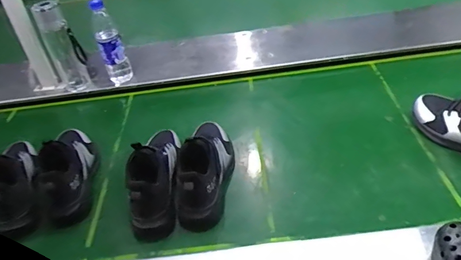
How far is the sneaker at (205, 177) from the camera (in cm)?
76.3
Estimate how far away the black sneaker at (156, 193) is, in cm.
75.6
